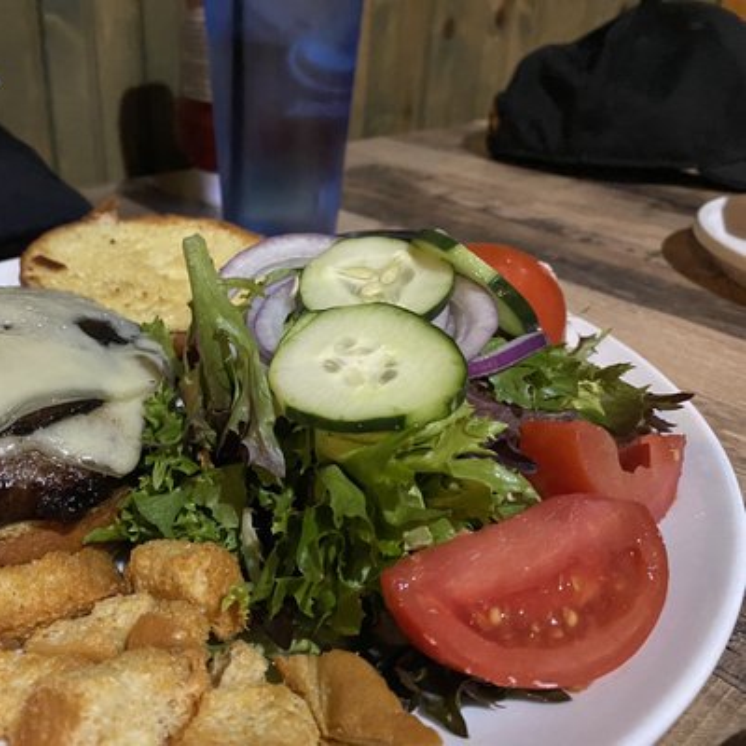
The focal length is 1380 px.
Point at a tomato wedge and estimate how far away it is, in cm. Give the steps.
Position in the image: (538, 592)
Edges: (396, 618), (664, 569)
Apparent span = √((664 − 396)² + (618 − 569)²) = 272 px
Physical span ≈ 6.2 cm
Distance from the camera = focal length × physical span / apparent span = 1380 × 6.2 / 272 = 31.5 cm
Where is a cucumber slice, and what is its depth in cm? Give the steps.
Position in the image: (366, 370)
Edges: (269, 372), (465, 370)
Apparent span = √((465 − 269)² + (372 − 370)²) = 196 px
Physical span ≈ 4.8 cm
Distance from the camera = focal length × physical span / apparent span = 1380 × 4.8 / 196 = 33.8 cm
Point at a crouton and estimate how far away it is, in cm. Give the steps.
Position in the image: (122, 627)
Edges: (25, 642), (204, 618)
Apparent span = √((204 − 25)² + (642 − 618)²) = 181 px
Physical span ≈ 4.2 cm
Distance from the camera = focal length × physical span / apparent span = 1380 × 4.2 / 181 = 32.0 cm
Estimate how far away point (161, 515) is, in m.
0.354
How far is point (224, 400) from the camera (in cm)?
36.3
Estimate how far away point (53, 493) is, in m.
0.344
